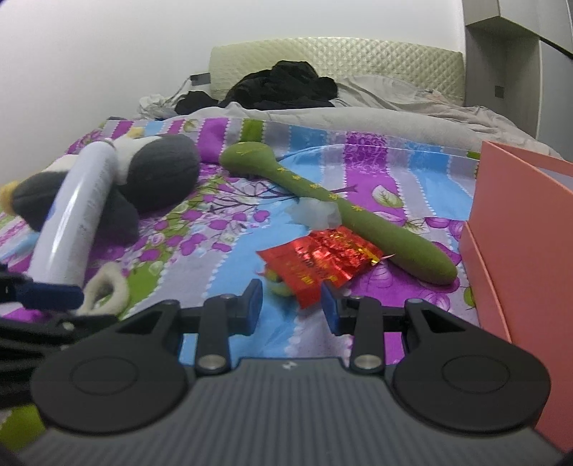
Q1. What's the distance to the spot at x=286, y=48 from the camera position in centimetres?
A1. About 156.2 centimetres.

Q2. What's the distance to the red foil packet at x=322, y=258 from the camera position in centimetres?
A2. About 21.2 centimetres.

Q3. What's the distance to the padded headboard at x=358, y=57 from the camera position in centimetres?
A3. About 150.5 centimetres.

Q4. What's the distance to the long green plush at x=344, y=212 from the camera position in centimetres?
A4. About 28.1 centimetres.

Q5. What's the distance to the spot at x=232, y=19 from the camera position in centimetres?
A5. About 154.6 centimetres.

